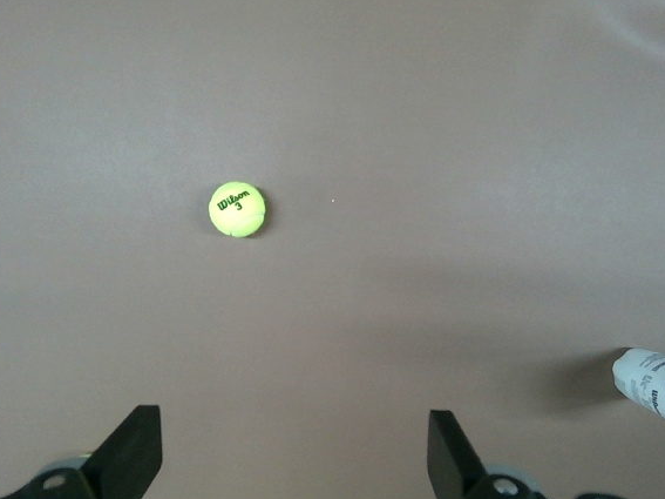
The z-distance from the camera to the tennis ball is 0.544 meters.
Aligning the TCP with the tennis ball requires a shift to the left.
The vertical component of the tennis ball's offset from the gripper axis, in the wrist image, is 0.098 meters up.
